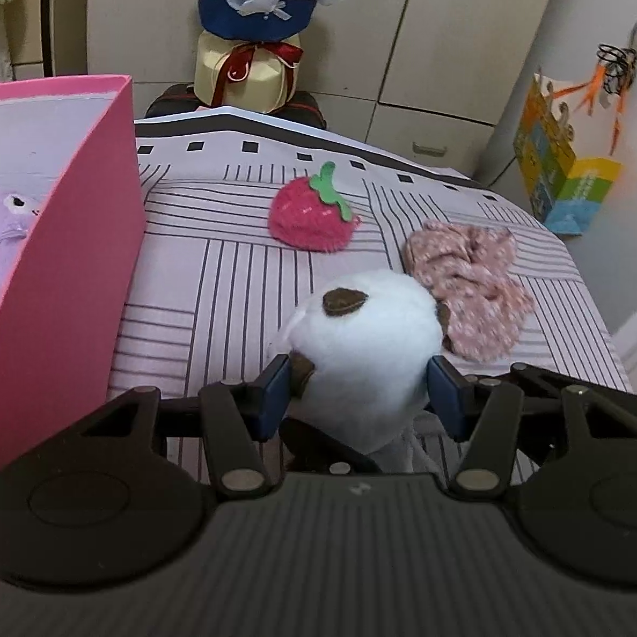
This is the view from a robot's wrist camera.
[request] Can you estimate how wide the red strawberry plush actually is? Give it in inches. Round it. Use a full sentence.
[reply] A gripper closing on the red strawberry plush needs an opening of about 2 in.
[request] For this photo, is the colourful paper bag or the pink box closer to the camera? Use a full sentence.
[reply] The colourful paper bag and the pink box differ in depth, and the closer of them is the pink box.
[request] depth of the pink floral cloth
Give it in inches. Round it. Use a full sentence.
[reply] Relative to the camera, the pink floral cloth sits at a depth of 9 in.
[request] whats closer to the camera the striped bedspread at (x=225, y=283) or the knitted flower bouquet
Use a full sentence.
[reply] Of the striped bedspread and the knitted flower bouquet, the lower depth value goes to the striped bedspread.
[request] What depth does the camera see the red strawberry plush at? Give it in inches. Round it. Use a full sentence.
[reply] The depth of the red strawberry plush is 10 in.
